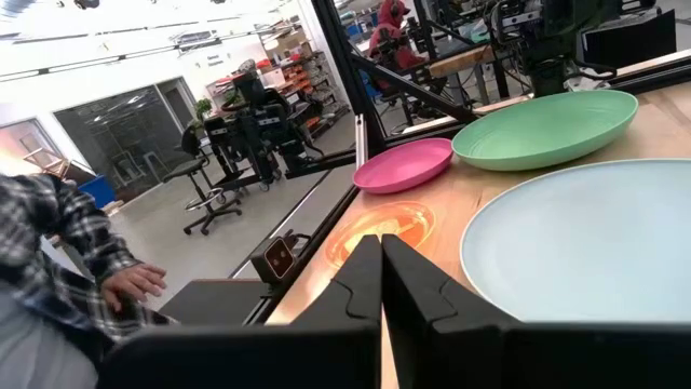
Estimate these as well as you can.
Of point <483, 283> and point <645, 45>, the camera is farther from point <645, 45>.
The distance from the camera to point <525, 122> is 0.61 m.
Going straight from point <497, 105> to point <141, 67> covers 5.36 m.
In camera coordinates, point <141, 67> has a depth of 4.80 m.
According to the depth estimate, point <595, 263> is 0.29 m from the camera.
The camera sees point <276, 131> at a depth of 0.88 m.
